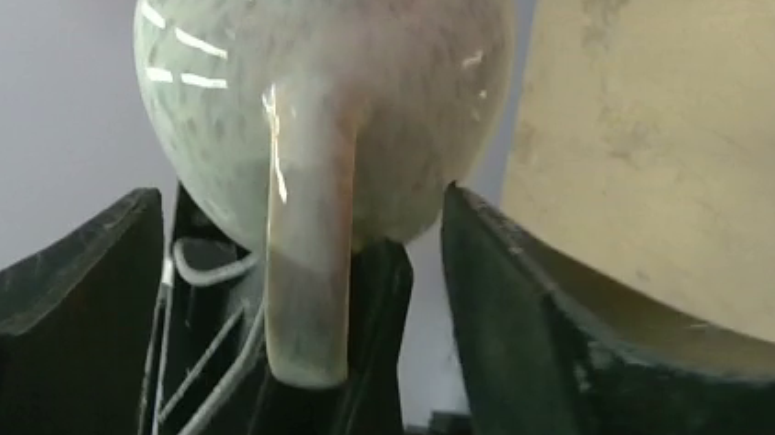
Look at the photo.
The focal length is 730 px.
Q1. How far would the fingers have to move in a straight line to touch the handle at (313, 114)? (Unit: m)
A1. 0.022 metres.

